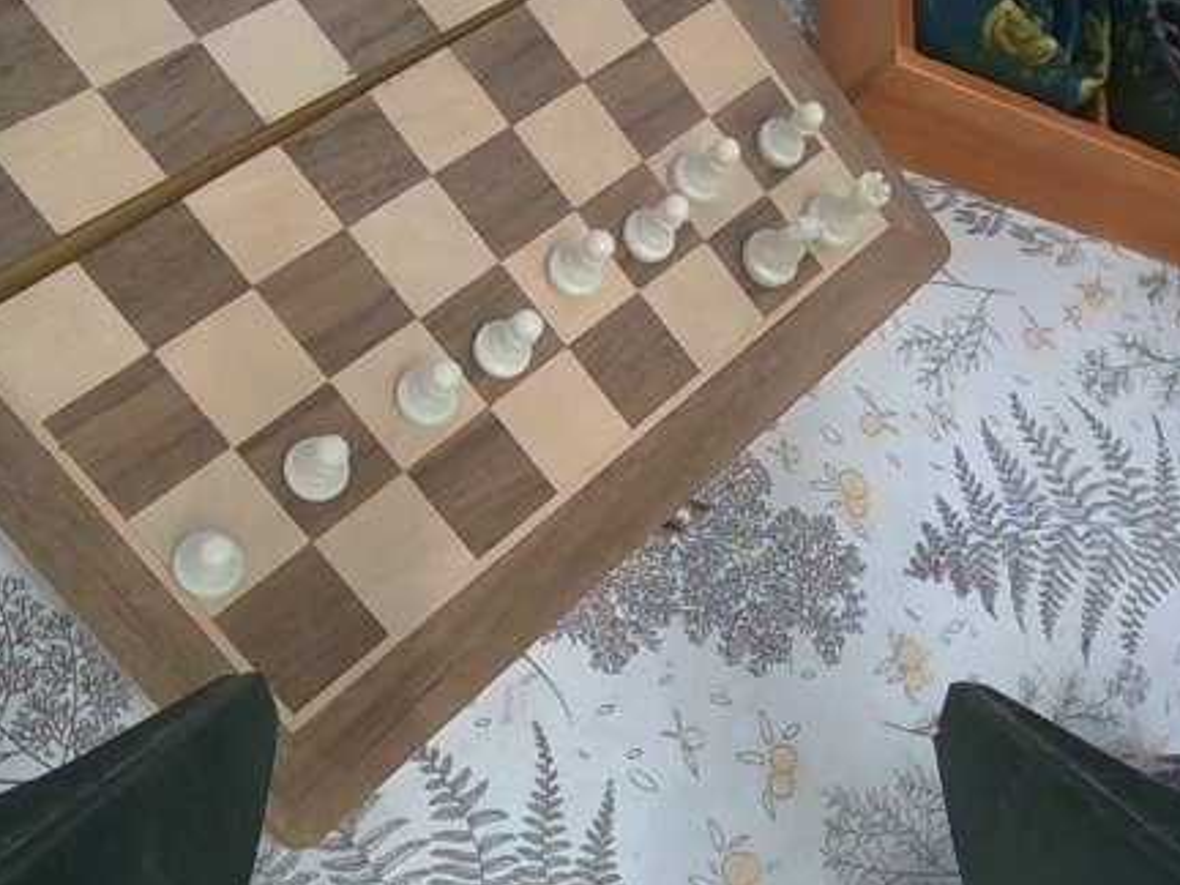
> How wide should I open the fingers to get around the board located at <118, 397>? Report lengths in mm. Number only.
142
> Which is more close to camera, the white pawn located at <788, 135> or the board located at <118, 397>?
board
